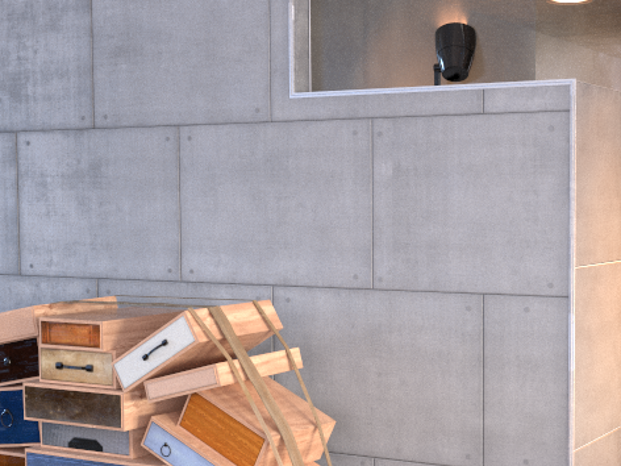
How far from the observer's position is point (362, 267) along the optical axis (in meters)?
4.79

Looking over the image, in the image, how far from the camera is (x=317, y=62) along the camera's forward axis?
16.5 feet

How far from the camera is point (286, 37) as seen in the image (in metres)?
4.97

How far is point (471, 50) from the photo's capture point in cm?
456

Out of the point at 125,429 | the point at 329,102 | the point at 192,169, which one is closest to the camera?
the point at 125,429

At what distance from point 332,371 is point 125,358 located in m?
0.89

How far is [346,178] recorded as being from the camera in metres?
4.82

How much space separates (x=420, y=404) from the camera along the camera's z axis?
4658mm

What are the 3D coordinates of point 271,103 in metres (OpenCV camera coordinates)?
(-0.16, -0.55, 5.03)

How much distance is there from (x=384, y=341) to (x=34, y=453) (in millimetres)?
1468

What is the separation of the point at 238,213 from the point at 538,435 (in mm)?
1644

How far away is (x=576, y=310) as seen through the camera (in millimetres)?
4328

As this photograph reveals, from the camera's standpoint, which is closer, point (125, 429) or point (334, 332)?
point (125, 429)

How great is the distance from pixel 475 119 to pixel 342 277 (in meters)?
0.88

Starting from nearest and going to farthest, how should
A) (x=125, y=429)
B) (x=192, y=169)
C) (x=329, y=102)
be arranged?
(x=125, y=429), (x=329, y=102), (x=192, y=169)

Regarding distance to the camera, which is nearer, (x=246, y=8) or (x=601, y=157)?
(x=601, y=157)

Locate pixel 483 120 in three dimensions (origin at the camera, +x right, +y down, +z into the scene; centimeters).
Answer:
(67, -43, 447)

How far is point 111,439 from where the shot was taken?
4.65 m

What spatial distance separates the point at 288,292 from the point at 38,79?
5.66 feet

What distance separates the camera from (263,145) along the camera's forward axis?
5053 millimetres

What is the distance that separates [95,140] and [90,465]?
1.64 m

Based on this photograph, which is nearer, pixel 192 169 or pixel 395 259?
pixel 395 259

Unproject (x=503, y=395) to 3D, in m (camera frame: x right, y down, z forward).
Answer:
(0.74, 0.63, 4.45)
